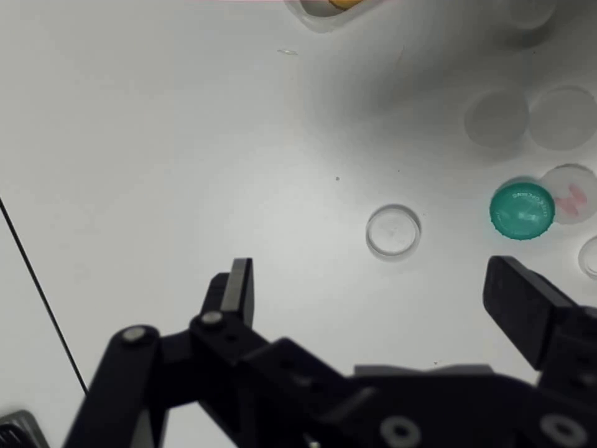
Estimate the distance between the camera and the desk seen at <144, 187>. around 35.1 centimetres
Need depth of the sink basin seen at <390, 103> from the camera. no sink basin visible
